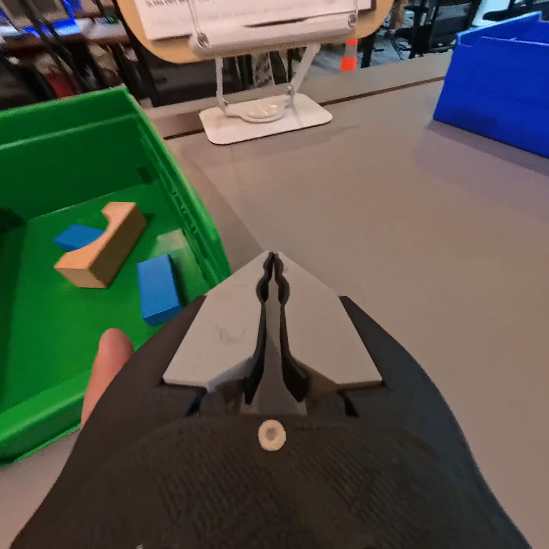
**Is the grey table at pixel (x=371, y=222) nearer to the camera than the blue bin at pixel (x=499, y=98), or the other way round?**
the grey table

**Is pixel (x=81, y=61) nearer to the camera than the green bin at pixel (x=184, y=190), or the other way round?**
the green bin at pixel (x=184, y=190)

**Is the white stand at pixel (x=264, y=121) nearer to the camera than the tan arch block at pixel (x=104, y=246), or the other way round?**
the tan arch block

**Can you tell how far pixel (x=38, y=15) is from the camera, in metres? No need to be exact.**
0.98 metres

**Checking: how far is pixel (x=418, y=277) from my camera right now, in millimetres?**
207 millimetres

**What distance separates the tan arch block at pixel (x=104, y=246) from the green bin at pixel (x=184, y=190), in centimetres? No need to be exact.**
12 centimetres

